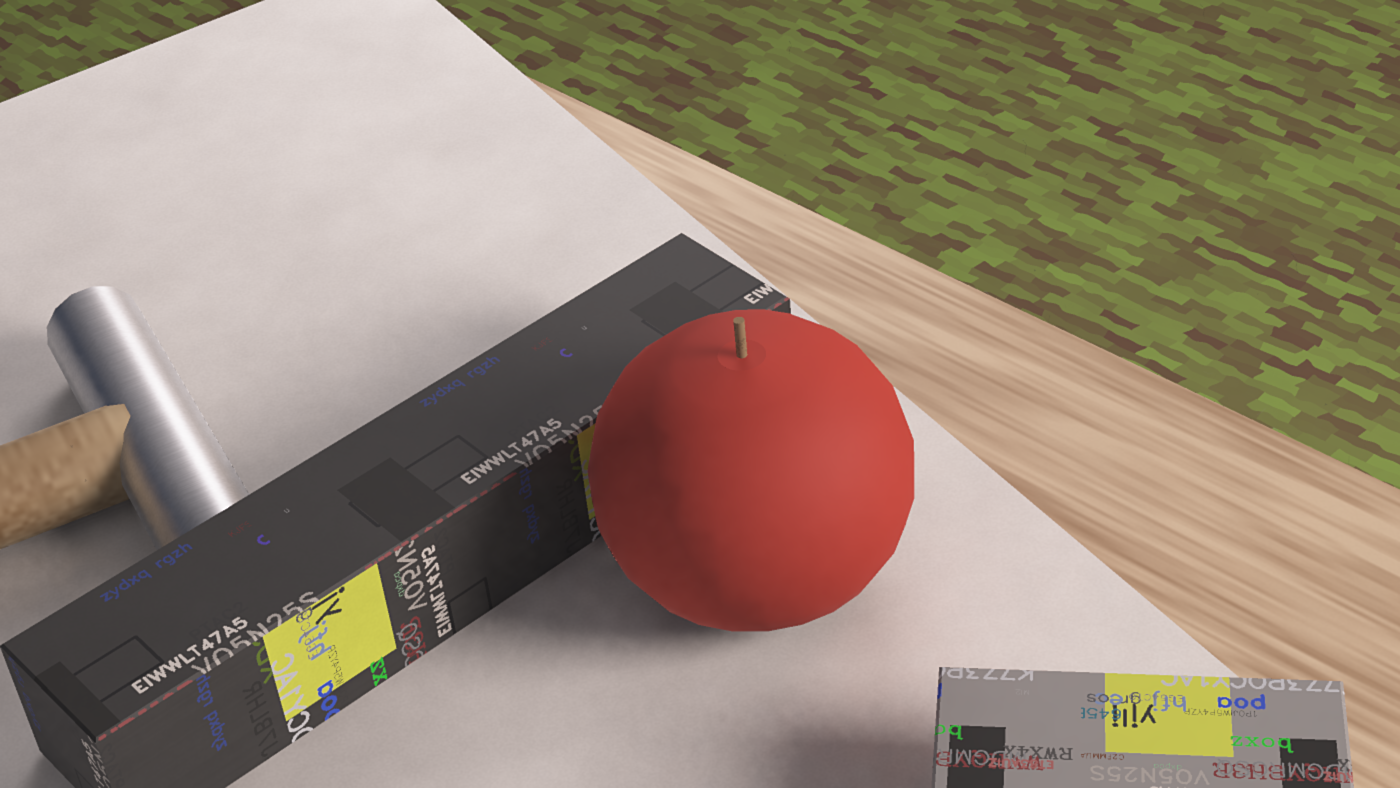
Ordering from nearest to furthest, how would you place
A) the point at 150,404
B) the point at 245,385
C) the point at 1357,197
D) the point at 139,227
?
the point at 150,404, the point at 245,385, the point at 139,227, the point at 1357,197

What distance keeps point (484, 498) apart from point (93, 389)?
12.9 centimetres

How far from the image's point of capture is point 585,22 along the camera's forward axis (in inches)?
79.04

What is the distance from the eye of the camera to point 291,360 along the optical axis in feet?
2.24

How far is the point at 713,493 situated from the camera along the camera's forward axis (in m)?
0.54

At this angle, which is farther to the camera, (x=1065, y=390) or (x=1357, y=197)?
(x=1357, y=197)

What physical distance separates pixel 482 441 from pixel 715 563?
0.08 meters

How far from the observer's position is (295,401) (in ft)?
2.20

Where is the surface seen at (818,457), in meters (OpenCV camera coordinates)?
(0.026, 0.014, 0.546)

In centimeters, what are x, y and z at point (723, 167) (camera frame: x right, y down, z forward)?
(1.8, -17.0, 183.7)

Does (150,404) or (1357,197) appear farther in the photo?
(1357,197)

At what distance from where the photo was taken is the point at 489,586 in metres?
0.60

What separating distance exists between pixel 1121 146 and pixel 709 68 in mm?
338

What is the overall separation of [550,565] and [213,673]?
0.323 feet

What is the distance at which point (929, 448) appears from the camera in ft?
2.09

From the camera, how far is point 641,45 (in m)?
1.97

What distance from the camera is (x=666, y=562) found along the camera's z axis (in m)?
0.56
